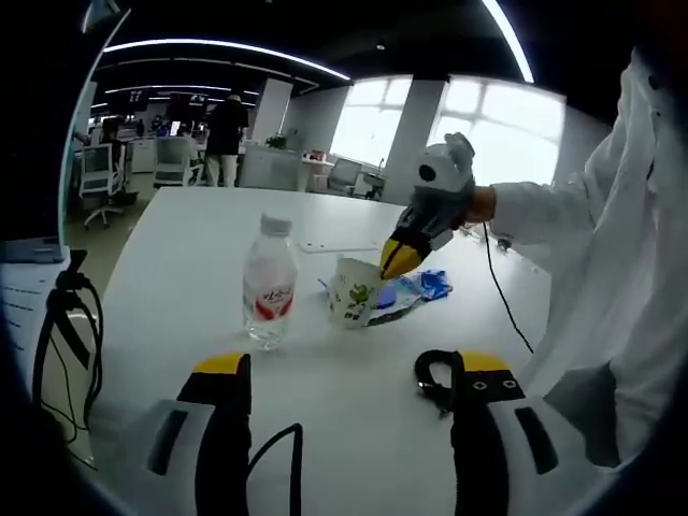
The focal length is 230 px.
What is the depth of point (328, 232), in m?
0.70
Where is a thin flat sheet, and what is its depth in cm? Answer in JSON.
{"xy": [339, 245], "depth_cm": 63.8}
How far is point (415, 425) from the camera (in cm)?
21.3
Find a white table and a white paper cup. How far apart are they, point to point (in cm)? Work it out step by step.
White table: pixel (192, 258), depth ≈ 37.7 cm
White paper cup: pixel (350, 292), depth ≈ 26.4 cm
Difference across the image ≈ 32.2 cm
Depth difference = 37.7 − 26.4 = 11.3 cm
Straight-line distance = √(difference across the image² + depth difference²) = √(32.2² + 11.3²) = 34.1 cm
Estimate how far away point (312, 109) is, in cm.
484.9
